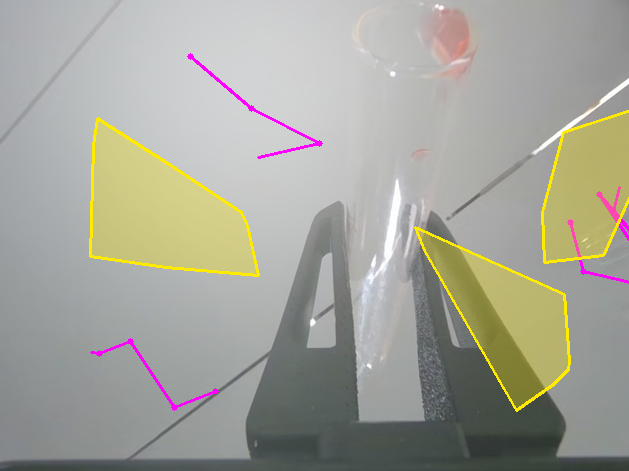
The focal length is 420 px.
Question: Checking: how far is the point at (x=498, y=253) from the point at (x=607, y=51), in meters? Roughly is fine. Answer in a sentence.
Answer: They're about 0.20 meters apart.

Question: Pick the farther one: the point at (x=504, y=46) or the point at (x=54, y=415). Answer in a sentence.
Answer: I think the point at (x=54, y=415).

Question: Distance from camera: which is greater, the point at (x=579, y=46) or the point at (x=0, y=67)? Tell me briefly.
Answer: Probably the point at (x=0, y=67).

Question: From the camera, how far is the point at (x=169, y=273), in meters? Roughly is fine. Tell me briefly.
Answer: Looks like 0.48 meters.

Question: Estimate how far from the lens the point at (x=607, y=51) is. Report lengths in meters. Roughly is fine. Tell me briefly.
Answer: Somewhere near 0.34 meters.

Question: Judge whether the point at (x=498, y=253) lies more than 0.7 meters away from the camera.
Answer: No

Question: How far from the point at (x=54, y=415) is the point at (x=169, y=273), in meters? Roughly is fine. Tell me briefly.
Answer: Looks like 0.26 meters.

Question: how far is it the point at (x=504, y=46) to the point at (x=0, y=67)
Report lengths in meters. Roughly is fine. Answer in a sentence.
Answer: That's roughly 0.53 meters.

